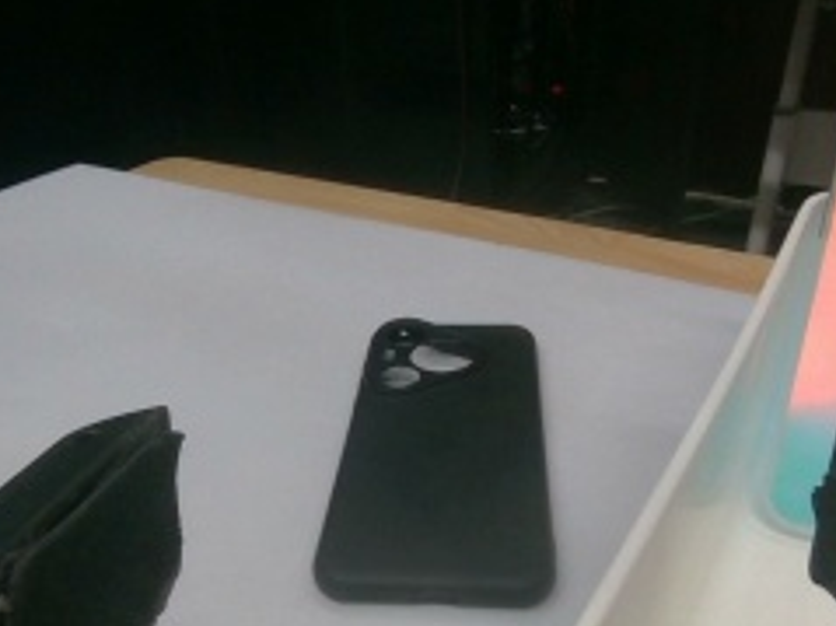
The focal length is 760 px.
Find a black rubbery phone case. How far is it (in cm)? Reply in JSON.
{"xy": [438, 529], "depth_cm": 25.3}
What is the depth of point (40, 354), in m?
0.383
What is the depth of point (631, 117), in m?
1.810
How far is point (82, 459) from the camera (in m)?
0.079
